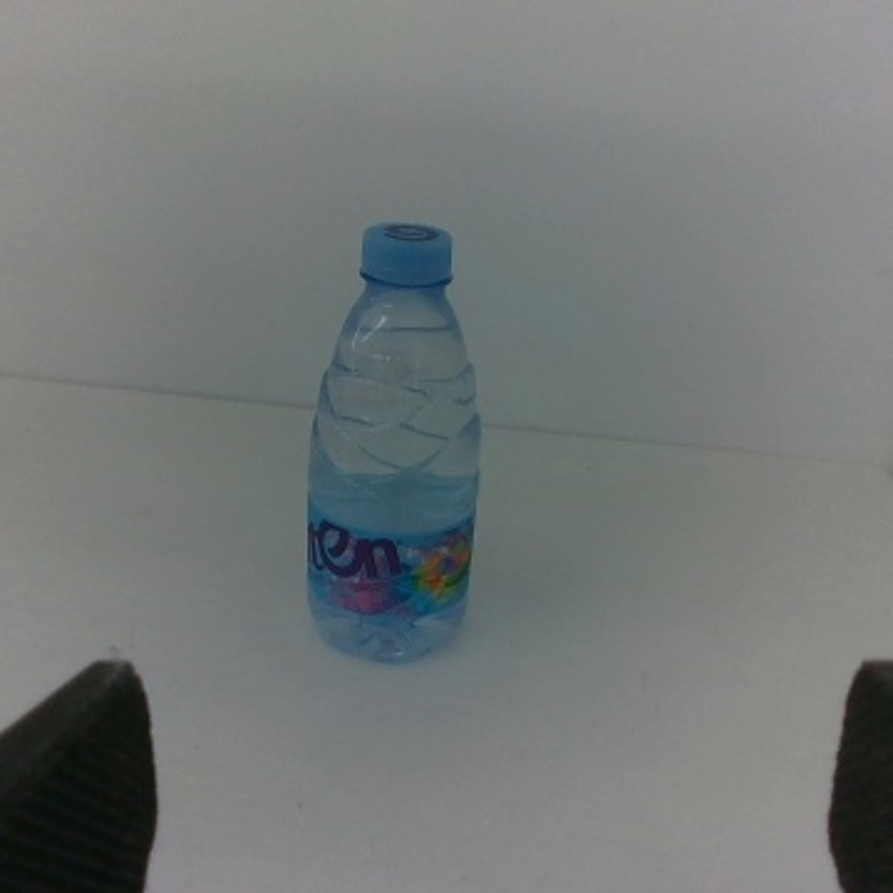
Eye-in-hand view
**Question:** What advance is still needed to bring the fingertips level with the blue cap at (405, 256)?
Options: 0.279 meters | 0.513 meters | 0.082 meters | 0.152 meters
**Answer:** 0.279 meters

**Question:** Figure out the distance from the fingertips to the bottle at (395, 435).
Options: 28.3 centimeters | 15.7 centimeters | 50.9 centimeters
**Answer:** 28.3 centimeters

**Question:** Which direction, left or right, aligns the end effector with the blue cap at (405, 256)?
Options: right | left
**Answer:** left

